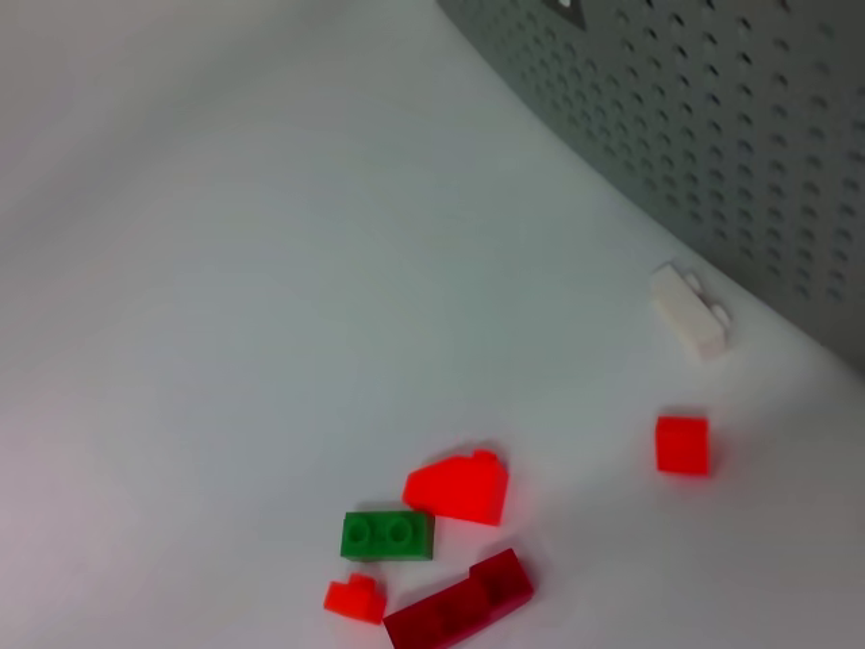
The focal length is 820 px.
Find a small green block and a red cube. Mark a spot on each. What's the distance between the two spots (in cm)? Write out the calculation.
Small green block: pixel (373, 534), depth: about 28.8 cm
Red cube: pixel (680, 436), depth: about 26.3 cm
Offset in the image plane: about 10.7 cm
Depth offset = 28.8 - 26.3 = 2.5 cm
Distance = sqrt(offset in the image plane^2 + depth offset^2) = sqrt(10.7^2 + 2.5^2) = 11.0 cm
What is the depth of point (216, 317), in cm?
36.9
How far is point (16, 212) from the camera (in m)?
0.450
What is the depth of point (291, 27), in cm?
43.6
